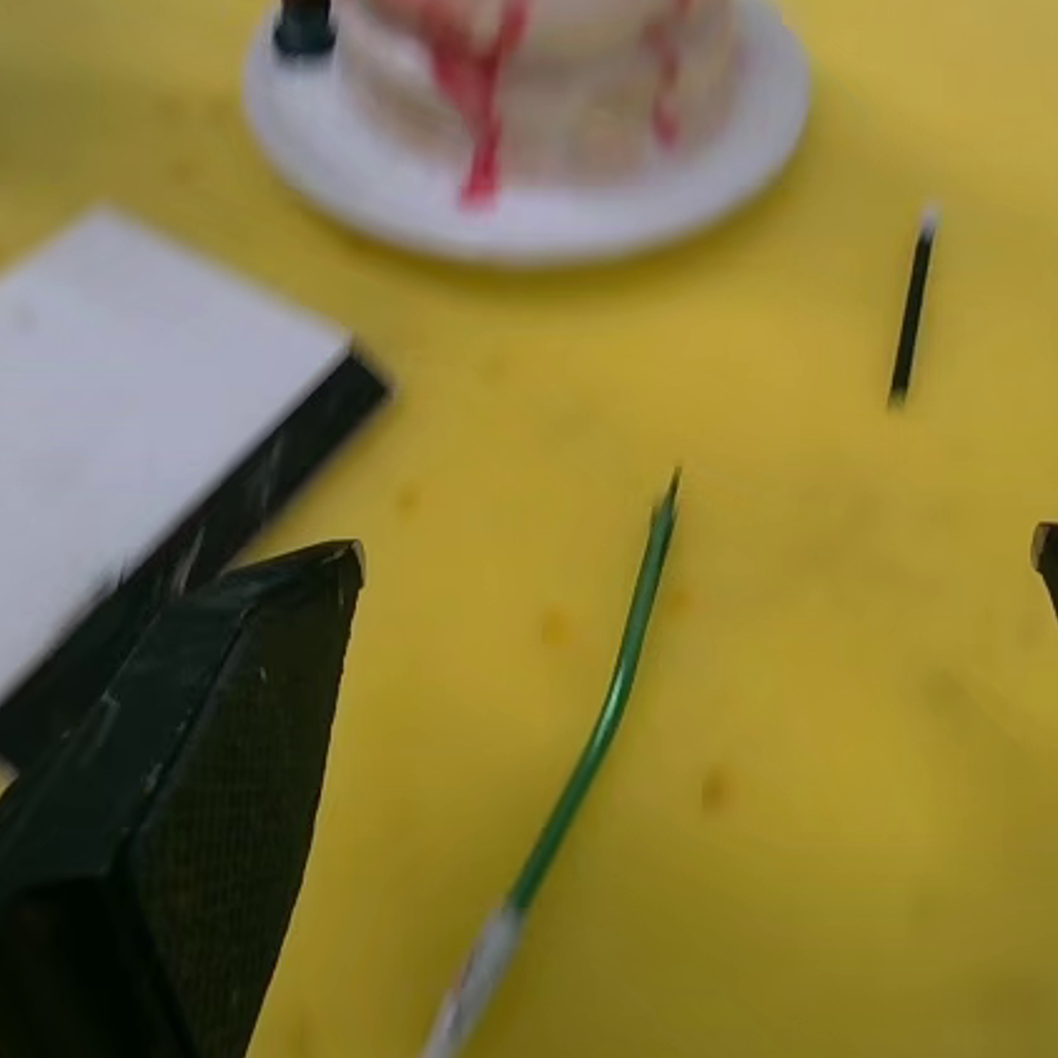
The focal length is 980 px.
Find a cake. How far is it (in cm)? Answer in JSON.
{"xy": [535, 13], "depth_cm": 15.9}
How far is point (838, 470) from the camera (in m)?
0.168
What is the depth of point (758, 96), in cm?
20.2
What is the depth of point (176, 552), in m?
0.151
